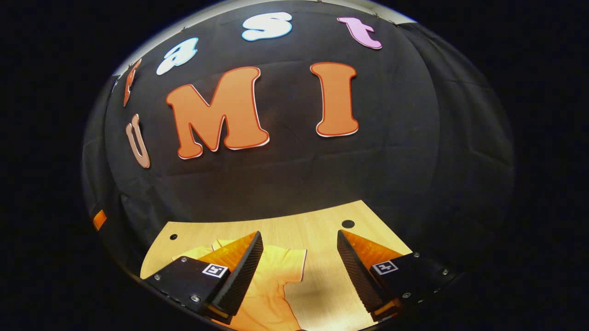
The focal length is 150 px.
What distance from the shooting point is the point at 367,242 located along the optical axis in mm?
106

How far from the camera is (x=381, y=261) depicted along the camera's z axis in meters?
0.072

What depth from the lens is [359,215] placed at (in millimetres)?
552

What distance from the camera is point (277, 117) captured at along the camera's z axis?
43.8cm

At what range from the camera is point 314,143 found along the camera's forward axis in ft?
1.620

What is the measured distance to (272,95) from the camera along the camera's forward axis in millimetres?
402

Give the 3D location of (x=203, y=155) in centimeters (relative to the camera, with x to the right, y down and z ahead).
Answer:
(-33.1, -5.6, 45.5)

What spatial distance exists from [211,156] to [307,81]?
1.421ft

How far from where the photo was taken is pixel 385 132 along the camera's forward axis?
0.500 meters

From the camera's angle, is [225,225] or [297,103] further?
[225,225]

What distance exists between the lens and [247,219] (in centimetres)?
61.5

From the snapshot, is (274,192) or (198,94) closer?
(198,94)

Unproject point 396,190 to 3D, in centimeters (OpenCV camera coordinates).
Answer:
(49.6, 11.6, 59.4)

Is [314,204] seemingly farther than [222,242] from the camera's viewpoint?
Yes

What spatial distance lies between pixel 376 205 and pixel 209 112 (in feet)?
2.711

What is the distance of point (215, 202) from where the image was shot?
0.559 metres

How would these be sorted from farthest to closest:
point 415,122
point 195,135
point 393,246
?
point 415,122 → point 195,135 → point 393,246

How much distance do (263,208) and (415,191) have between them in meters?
0.763

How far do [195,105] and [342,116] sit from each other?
0.506 m

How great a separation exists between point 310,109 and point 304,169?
0.796 ft

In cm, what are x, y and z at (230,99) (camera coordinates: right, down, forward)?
(-20.3, -24.8, 38.5)

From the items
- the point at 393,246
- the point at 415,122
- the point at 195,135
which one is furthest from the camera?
the point at 415,122

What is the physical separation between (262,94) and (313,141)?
0.248 metres
